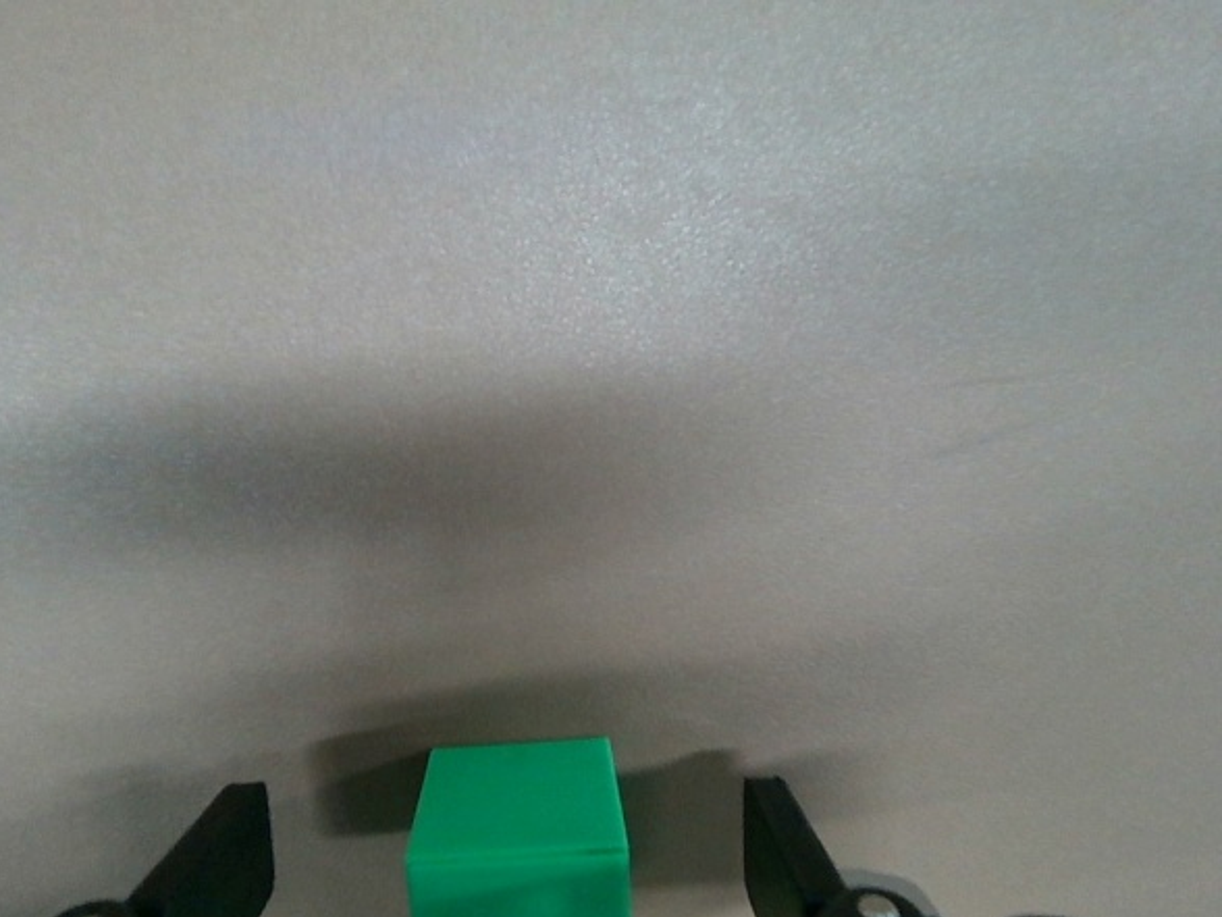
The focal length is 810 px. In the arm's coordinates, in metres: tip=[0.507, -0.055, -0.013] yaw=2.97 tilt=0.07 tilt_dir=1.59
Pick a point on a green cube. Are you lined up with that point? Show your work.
Green cube: pixel (518, 841)
Where the gripper would land: (509, 795)
Gap right in the image: about 0.003 m
Gap up in the image: about 0.014 m, ignoring height (the point only appears below the landing spot because of the viewpoint)
Image right, in the arm's axes = (cos(yaw), sin(yaw)) = (cos(2.97), sin(2.97)) = (-0.985, 0.171)
Image up, in the arm's axes = (-sin(yaw), cos(yaw)) = (-0.171, -0.985)
Move = gap right * image right + gap up * image up = 0.003 * (-0.985, 0.171) + 0.014 * (-0.171, -0.985) = (-0.005, -0.013) m
New position = tip + move = (0.507, -0.055) + (-0.005, -0.013) = (0.502, -0.068) m
Distance to move = sqrt((-0.005)^2 + (-0.013)^2) = 0.014 m
Lined up (within 0.02 m)? 0.014 < 0.02, so yes
